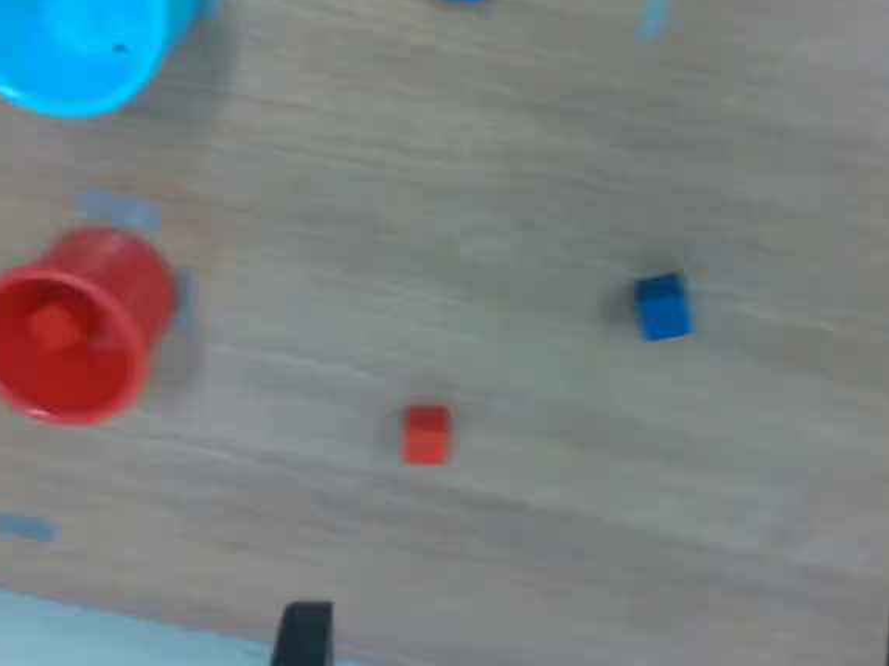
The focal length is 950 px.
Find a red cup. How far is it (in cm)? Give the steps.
Location: (66, 328)
Edges: (38, 259), (125, 406)
Size in the image = sqrt((125 - 38)**2 + (406 - 259)**2) = 171 px
Physical size ~ 8.8 cm
Depth = focal length * physical size / size in the image = 950 * 8.8 / 171 = 48.9 cm
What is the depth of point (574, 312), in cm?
53.4
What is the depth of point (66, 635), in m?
0.676
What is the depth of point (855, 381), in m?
0.536
